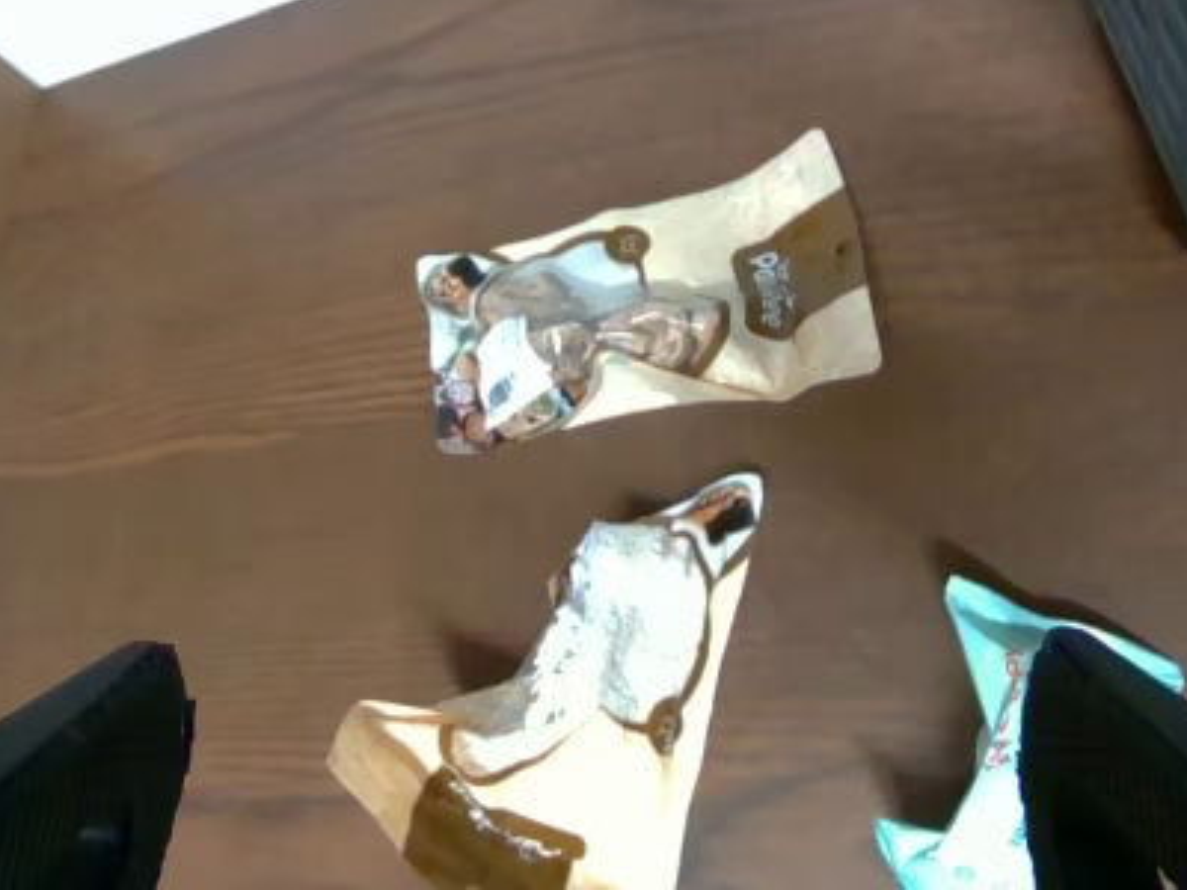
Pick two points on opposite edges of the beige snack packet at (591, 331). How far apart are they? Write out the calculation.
Real size: about 21.2 cm
Opposite edges: (435, 382), (859, 246)
Size in the image = sqrt((859 - 435)^2 + (382 - 246)^2) = 445 px
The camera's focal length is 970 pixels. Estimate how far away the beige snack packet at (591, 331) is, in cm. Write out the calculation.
Depth = focal length * real size / size in the image = 970 * 21.2 / 445 = 46.2 cm
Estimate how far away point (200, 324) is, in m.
0.621
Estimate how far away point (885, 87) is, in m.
0.496
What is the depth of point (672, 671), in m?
0.405
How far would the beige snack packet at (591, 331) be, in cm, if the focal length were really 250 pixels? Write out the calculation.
Depth = focal length * real size / size in the image = 250 * 21.2 / 445 = 11.9 cm
